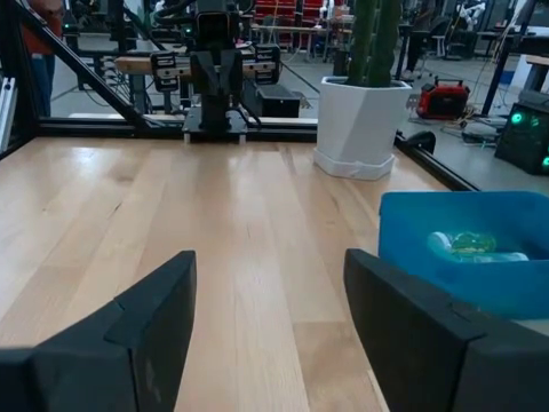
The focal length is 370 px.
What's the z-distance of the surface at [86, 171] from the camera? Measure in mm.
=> It's about 553 millimetres away.
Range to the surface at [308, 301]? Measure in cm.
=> Maybe 33.2 centimetres.
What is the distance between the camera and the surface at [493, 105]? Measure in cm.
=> About 419.8 centimetres from the camera.
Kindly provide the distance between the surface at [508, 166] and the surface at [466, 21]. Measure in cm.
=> Approximately 176.0 centimetres.
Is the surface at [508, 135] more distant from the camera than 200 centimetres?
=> yes
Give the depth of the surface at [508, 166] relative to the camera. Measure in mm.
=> I'd estimate 3236 millimetres.
